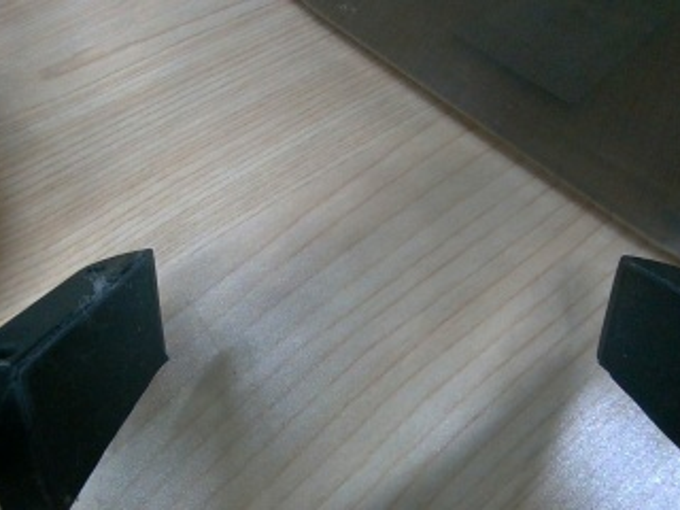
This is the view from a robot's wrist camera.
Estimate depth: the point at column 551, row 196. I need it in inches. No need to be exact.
5
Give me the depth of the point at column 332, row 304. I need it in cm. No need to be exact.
12
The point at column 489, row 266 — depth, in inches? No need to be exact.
5
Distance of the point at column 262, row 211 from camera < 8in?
yes
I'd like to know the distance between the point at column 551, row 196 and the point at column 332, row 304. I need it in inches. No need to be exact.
3
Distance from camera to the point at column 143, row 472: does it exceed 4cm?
yes
